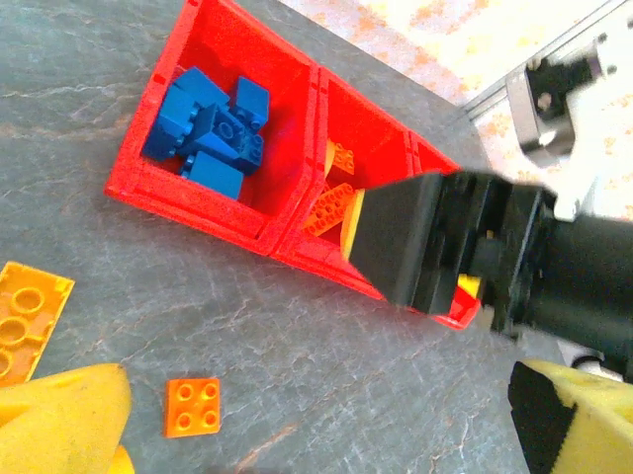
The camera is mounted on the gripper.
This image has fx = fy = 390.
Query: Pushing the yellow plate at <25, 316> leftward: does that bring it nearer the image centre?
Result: no
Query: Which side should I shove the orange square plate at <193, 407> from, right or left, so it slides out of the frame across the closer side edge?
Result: right
